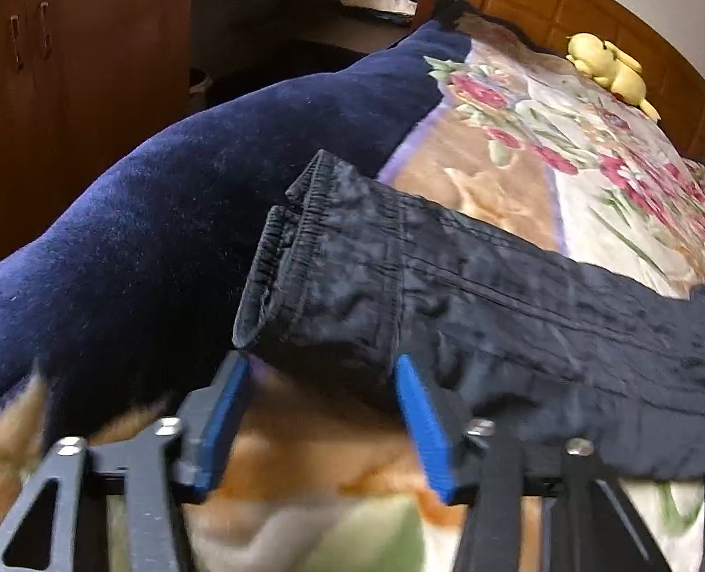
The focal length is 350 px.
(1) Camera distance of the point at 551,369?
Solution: Looks like 0.130 m.
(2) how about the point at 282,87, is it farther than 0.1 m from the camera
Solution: yes
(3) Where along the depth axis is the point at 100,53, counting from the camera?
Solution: Approximately 0.401 m.
